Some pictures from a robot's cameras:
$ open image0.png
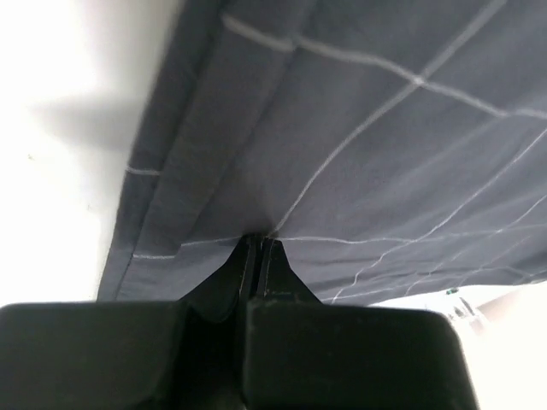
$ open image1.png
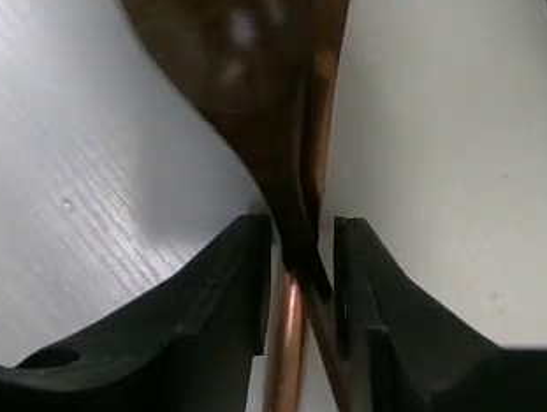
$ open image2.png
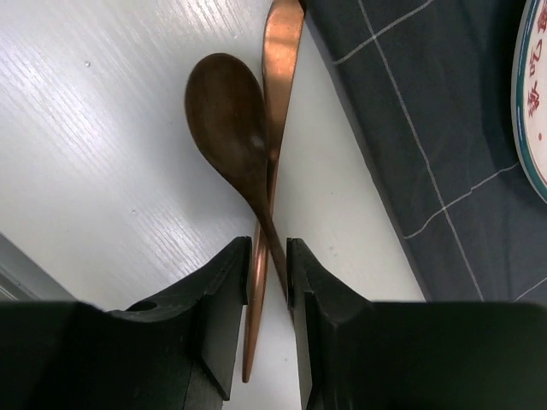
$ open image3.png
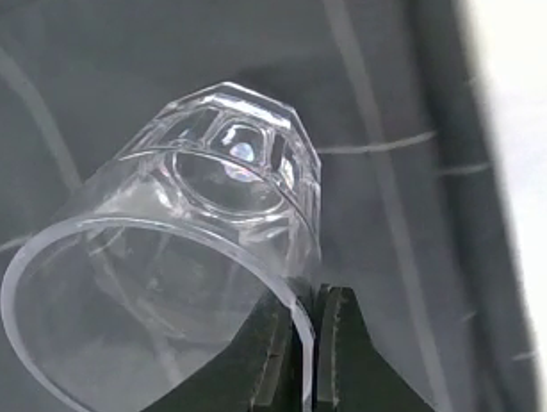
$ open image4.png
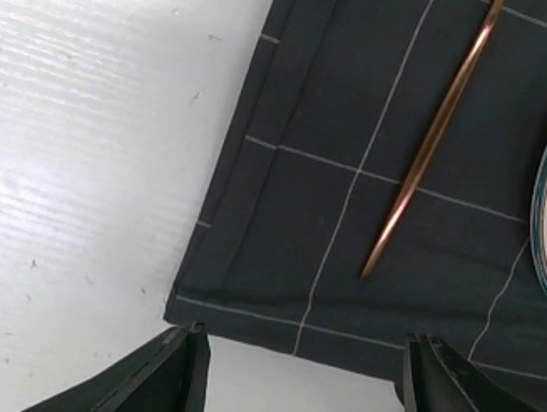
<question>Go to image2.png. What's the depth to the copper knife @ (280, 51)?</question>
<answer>Approx. 13.4 centimeters</answer>
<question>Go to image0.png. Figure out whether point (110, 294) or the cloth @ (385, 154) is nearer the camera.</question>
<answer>The cloth @ (385, 154)</answer>
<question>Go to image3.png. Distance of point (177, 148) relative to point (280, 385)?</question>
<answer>Approx. 9.1 centimeters</answer>
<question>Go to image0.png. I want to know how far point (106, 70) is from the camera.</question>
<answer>Approx. 6.8 centimeters</answer>
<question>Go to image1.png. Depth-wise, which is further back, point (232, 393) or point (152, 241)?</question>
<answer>Point (152, 241)</answer>
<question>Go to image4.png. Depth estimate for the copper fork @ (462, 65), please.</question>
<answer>Approx. 29.3 centimeters</answer>
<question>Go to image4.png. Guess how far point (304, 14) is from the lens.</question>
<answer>Approx. 27.9 centimeters</answer>
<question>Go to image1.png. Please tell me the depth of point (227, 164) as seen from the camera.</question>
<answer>Approx. 14.4 centimeters</answer>
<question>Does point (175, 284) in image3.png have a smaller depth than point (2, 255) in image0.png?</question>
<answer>No</answer>
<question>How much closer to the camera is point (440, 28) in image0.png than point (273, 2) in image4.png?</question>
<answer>19.4 centimeters</answer>
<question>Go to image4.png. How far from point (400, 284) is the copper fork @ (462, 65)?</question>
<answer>Approx. 11.1 centimeters</answer>
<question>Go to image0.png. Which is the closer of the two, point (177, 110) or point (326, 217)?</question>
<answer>Point (177, 110)</answer>
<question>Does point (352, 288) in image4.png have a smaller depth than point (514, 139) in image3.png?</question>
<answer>No</answer>
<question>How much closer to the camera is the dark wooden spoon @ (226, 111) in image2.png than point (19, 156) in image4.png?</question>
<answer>17.8 centimeters</answer>
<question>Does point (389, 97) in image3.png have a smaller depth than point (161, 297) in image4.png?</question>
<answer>Yes</answer>
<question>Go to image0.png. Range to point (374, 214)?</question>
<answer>Approx. 15.7 centimeters</answer>
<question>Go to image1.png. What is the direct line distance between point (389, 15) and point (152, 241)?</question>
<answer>Approx. 6.9 centimeters</answer>
